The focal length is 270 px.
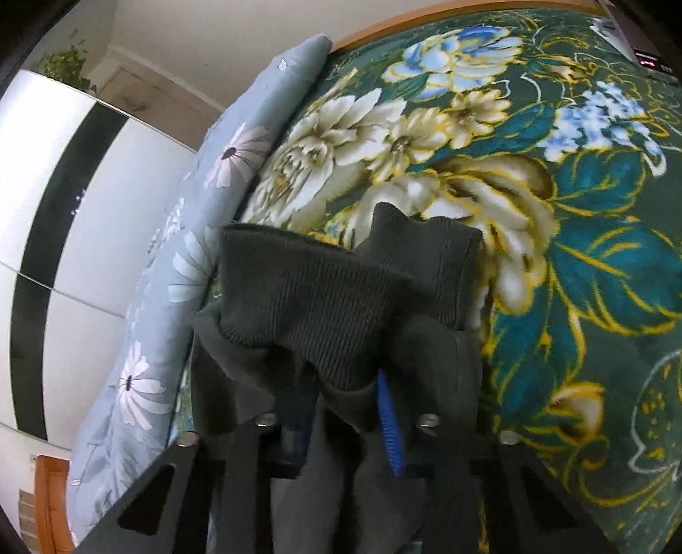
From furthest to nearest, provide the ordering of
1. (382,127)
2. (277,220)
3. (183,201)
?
(183,201) > (277,220) > (382,127)

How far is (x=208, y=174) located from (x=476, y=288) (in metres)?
0.454

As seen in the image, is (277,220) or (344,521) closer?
(344,521)

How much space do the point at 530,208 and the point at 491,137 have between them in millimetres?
73

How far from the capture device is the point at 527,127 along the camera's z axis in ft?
0.450

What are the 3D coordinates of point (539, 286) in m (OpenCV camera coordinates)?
(0.103, 0.003, 0.109)

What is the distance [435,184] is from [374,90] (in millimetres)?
215

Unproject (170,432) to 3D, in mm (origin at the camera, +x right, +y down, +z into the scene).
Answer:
(-315, 277, 344)

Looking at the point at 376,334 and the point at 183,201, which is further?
the point at 183,201

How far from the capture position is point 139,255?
1.146 meters

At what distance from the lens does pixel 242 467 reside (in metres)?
0.052

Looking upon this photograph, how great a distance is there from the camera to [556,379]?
8.7 cm

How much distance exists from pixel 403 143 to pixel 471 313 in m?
0.167

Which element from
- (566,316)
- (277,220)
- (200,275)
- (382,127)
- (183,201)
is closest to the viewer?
(566,316)

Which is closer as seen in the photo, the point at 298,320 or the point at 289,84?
the point at 298,320

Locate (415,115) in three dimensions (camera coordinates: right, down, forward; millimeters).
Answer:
(73, -163, 220)

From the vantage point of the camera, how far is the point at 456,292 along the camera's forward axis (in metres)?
0.120

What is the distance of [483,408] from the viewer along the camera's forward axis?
0.106 meters

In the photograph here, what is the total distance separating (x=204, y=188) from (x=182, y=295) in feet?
0.590

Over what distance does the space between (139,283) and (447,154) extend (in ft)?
3.022

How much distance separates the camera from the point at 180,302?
34.4cm

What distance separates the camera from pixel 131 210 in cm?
108.0

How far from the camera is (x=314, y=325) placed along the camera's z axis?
104mm
